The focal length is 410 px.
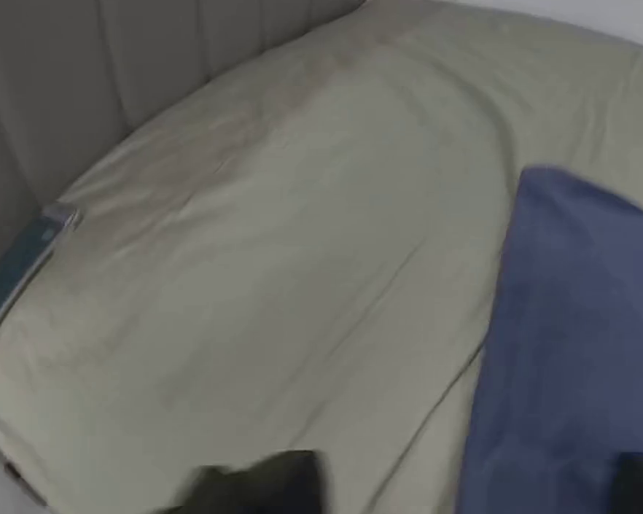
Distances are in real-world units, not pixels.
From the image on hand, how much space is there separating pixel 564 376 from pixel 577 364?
1.3cm

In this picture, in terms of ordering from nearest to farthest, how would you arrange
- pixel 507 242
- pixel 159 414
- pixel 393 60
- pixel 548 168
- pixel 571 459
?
pixel 571 459 → pixel 159 414 → pixel 507 242 → pixel 548 168 → pixel 393 60

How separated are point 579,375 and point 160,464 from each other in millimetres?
268

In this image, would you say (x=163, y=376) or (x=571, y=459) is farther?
(x=163, y=376)

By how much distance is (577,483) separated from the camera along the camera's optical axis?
17.5 cm

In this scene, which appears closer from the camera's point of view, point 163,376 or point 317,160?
point 163,376

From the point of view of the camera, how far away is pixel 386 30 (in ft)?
2.389

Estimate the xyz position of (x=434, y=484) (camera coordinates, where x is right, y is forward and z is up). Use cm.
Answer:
(5.3, 19.5, -12.2)

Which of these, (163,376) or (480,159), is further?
(480,159)

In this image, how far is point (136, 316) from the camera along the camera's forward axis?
0.312 meters

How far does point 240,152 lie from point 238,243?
0.141 meters

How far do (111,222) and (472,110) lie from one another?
1.376 feet

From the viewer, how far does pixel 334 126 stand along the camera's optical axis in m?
0.460

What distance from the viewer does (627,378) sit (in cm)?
20.7

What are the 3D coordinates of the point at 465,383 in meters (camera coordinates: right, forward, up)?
(0.084, 0.232, -0.077)

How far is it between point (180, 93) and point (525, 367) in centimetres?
58.9

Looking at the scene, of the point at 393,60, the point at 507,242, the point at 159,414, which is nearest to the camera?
the point at 159,414

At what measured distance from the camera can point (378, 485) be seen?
201 millimetres

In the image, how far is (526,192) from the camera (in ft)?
1.122

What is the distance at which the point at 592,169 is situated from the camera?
1.181 ft

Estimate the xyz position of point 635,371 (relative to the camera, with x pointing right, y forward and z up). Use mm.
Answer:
(200, 208, -77)

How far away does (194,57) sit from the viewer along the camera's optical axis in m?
0.588

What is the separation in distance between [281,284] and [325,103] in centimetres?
29.1
